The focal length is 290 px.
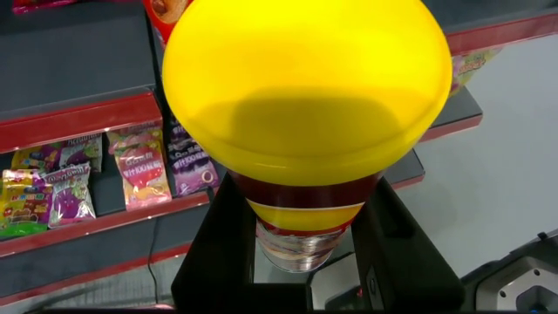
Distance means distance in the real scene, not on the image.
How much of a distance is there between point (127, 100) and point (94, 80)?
0.157ft

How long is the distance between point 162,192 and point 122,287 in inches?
23.53

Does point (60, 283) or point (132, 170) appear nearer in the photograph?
point (132, 170)

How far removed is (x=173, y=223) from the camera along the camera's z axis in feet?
3.59

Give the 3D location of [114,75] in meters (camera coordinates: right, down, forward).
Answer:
(-0.206, -0.109, 0.359)

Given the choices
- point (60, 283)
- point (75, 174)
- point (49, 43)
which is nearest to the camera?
point (49, 43)

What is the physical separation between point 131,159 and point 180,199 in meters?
0.16

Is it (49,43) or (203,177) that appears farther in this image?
(203,177)

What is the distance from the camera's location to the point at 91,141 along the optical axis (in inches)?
30.27

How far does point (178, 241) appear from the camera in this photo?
107.5cm

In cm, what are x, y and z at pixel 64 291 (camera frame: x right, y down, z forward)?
(-76.8, 47.0, 102.7)

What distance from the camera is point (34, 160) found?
0.74 m

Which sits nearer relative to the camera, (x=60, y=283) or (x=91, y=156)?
(x=91, y=156)

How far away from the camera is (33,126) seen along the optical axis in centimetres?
34.7

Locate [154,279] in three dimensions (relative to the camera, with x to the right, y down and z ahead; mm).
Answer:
(-474, 455, 1100)

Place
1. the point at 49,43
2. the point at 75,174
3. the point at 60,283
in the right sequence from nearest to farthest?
the point at 49,43 → the point at 75,174 → the point at 60,283

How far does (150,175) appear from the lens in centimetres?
71.8

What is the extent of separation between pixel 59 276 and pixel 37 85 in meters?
0.95

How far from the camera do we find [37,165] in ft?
2.40

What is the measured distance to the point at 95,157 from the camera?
75.1 centimetres

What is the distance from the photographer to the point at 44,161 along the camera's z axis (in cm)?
73.8

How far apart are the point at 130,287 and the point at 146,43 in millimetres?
1003

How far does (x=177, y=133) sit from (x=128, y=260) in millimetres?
569
